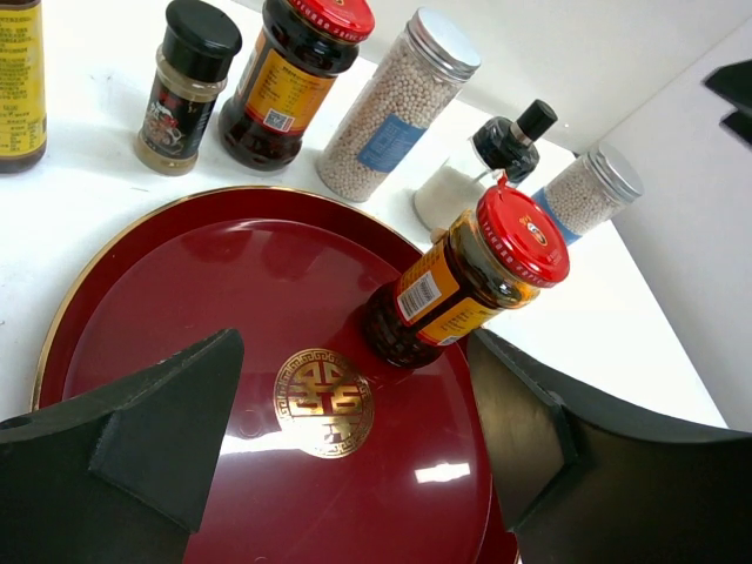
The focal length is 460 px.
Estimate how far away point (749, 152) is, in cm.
64.6
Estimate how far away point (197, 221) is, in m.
0.294
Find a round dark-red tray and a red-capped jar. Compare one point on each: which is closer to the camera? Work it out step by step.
Round dark-red tray: pixel (280, 264), depth ≈ 32.2 cm
Red-capped jar: pixel (502, 252), depth ≈ 23.4 cm
Depths: 23.4 < 32.2
Closer to the camera: red-capped jar
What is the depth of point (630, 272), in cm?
68.1
